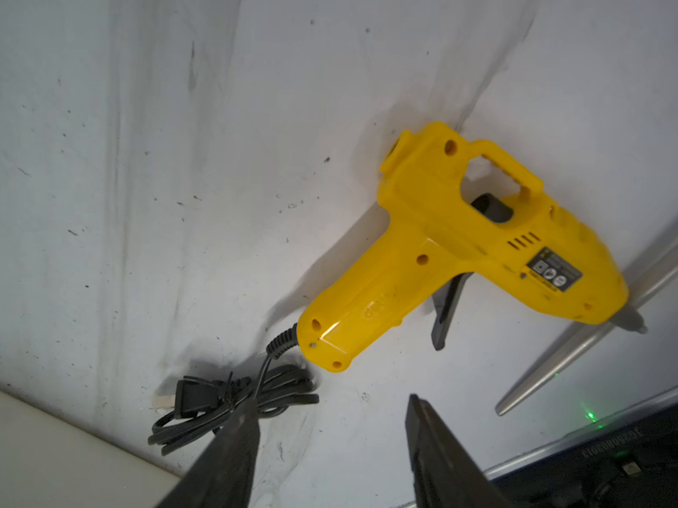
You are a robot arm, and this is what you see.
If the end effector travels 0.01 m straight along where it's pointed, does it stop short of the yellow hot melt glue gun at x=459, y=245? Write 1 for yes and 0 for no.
1
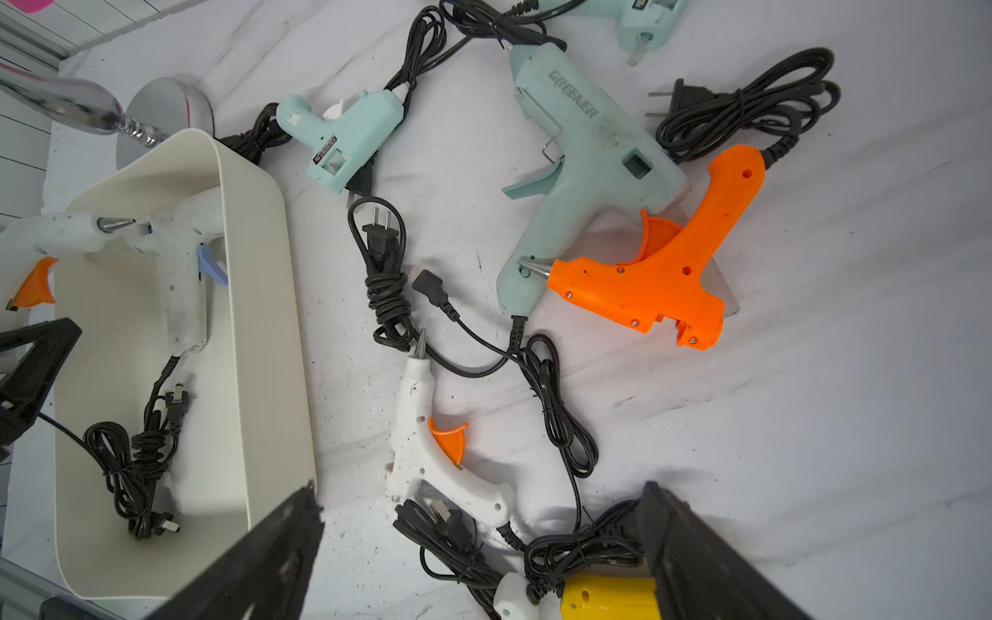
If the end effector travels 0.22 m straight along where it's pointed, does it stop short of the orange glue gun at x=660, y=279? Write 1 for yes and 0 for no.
0
